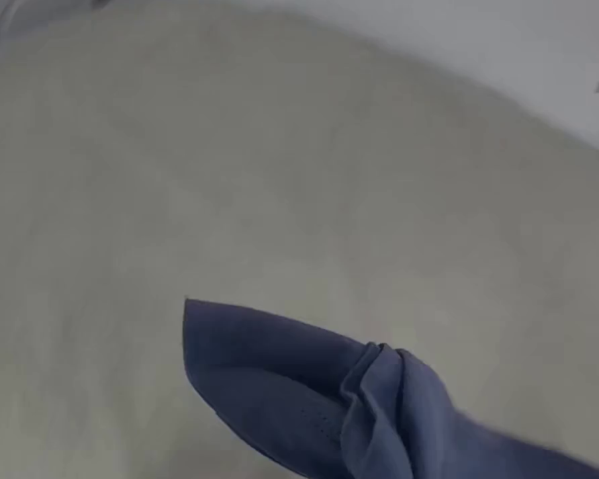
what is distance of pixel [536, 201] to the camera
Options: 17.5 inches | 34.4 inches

17.5 inches

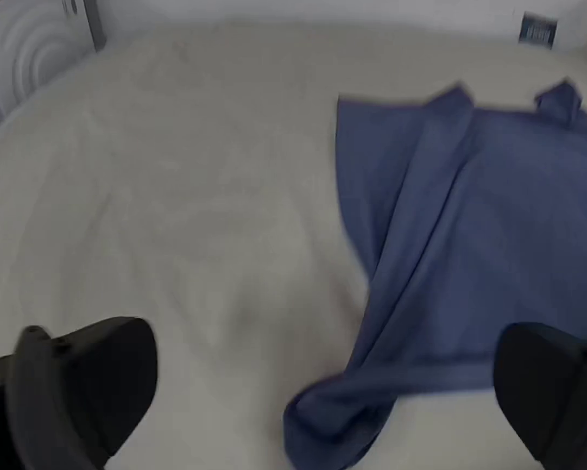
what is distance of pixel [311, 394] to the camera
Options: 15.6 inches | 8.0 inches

8.0 inches

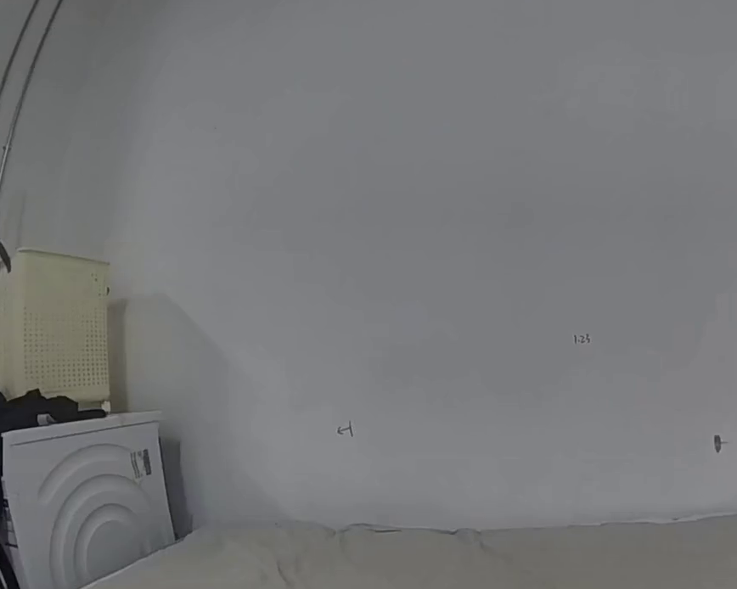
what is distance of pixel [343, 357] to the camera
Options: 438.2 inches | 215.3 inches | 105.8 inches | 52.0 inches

52.0 inches

